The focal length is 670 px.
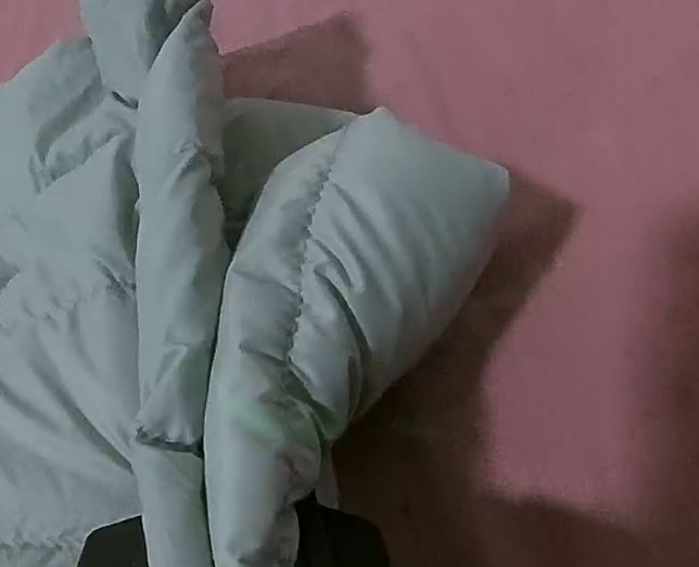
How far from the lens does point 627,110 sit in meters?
0.163

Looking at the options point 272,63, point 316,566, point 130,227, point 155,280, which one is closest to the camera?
point 316,566

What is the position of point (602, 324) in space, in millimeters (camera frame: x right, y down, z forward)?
(54, 8, 134)

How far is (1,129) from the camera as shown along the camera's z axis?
0.630 feet

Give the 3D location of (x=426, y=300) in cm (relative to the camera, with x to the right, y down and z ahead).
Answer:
(1.4, 0.3, 12.1)

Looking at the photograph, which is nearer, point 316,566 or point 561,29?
point 316,566

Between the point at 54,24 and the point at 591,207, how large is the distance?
0.270 m

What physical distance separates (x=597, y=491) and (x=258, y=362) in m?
0.069

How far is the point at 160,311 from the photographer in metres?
0.115

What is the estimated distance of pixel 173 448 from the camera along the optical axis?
10.3 centimetres

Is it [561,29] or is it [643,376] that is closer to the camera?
[643,376]

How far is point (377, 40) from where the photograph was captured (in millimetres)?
204

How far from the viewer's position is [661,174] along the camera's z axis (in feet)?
0.492

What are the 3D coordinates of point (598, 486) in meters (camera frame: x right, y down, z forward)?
(0.049, 0.037, 0.117)

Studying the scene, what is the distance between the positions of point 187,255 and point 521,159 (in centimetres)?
9.0

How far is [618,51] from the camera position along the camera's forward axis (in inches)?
6.90

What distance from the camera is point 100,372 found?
145mm

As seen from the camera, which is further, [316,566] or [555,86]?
[555,86]

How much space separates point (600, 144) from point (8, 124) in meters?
0.178

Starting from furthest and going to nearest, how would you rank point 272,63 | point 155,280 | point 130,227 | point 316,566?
1. point 272,63
2. point 130,227
3. point 155,280
4. point 316,566

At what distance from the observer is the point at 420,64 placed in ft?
0.632

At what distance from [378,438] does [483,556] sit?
3.3cm

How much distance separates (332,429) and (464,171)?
0.057 meters
